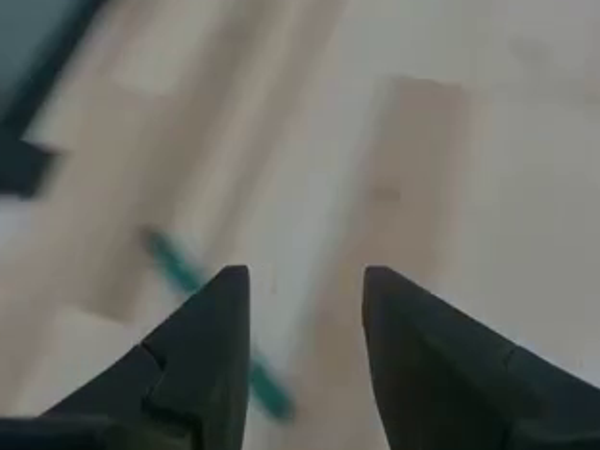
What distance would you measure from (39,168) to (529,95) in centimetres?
20.7

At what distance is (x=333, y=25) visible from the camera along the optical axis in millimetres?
286

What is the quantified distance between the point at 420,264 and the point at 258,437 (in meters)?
0.083

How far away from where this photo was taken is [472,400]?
0.224 ft

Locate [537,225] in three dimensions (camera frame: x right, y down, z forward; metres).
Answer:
(0.086, 0.000, 0.236)

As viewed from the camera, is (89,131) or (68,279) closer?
(68,279)

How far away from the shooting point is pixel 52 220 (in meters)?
0.250

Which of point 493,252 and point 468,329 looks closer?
point 468,329

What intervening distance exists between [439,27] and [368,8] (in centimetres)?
3.4

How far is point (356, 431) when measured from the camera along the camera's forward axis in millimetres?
209

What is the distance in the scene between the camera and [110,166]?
259mm

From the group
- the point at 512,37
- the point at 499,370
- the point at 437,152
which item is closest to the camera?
the point at 499,370

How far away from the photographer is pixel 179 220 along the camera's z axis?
246mm

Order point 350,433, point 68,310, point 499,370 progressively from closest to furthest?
1. point 499,370
2. point 350,433
3. point 68,310

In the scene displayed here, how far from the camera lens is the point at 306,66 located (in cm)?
27.6

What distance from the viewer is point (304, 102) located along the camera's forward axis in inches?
10.55

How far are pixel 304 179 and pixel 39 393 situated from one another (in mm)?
127

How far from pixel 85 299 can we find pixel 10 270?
1.40 inches

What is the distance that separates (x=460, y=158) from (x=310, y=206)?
6.2 cm

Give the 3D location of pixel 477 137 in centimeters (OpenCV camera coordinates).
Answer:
(7.0, -3.5, 25.4)

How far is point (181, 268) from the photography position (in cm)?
23.7

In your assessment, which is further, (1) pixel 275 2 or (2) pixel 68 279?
(1) pixel 275 2

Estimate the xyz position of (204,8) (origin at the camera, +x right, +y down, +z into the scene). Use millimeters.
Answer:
(-47, -106, 297)
